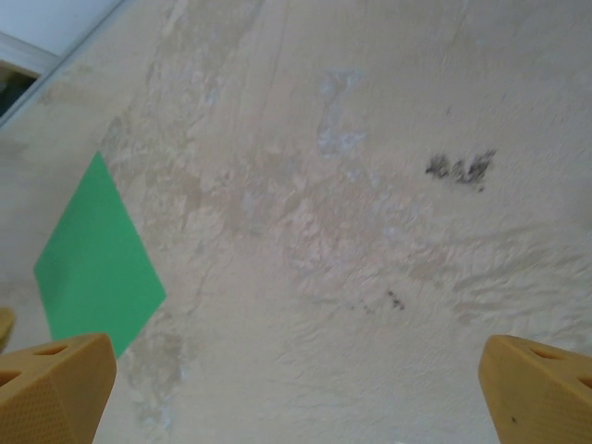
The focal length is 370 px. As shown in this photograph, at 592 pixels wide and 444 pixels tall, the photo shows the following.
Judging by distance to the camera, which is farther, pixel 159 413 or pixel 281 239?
pixel 159 413

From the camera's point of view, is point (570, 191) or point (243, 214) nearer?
point (570, 191)

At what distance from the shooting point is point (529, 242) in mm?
160

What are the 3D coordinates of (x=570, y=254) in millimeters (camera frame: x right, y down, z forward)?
(116, 15, 151)

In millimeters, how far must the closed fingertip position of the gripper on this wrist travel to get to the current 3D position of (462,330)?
113

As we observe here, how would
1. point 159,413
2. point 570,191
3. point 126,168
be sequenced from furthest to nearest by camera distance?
point 126,168 → point 159,413 → point 570,191

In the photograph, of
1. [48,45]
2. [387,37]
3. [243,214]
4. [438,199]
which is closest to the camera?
[438,199]

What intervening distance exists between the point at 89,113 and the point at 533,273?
0.44 meters

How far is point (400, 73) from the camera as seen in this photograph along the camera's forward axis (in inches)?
7.90

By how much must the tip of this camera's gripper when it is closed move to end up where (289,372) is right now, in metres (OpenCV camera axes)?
(-0.004, 0.061, 0.132)

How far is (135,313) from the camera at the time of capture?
1.063 ft

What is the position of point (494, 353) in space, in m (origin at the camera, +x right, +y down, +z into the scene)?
(0.049, 0.032, 0.088)

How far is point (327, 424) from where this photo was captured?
0.21m

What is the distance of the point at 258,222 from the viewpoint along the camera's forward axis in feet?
0.82

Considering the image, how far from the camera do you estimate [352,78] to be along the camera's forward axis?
218mm

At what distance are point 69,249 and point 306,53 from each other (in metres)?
0.34

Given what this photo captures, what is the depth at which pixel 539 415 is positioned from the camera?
7.3 centimetres

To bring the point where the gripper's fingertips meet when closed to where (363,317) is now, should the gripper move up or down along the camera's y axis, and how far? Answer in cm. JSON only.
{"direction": "down", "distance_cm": 2.0}

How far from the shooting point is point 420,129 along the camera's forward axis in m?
0.19

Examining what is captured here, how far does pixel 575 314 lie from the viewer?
0.15 m

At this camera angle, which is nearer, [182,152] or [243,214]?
[243,214]

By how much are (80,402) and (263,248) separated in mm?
168

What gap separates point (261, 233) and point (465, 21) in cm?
16.8

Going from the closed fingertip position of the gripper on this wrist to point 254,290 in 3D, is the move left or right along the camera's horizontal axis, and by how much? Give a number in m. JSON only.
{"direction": "left", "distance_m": 0.027}

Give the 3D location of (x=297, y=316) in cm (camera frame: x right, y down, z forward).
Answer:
(0.2, 6.0, 22.6)

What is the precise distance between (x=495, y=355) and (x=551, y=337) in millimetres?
90

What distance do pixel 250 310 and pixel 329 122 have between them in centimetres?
13.4
